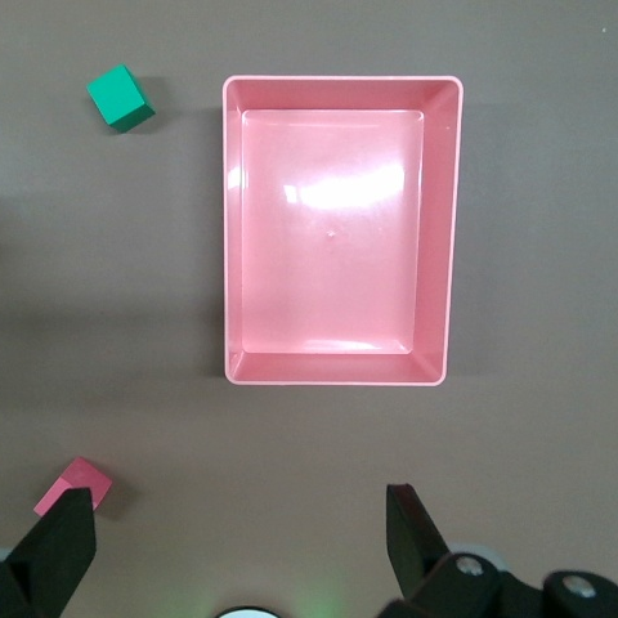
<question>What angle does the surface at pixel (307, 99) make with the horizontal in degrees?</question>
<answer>82</answer>
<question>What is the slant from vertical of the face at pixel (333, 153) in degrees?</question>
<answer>90</answer>
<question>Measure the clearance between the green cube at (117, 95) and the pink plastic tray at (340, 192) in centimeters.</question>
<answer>8.6</answer>
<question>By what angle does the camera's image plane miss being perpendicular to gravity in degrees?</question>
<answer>10</answer>
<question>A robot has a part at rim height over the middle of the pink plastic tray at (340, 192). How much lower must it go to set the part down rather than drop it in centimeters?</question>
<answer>8.7</answer>
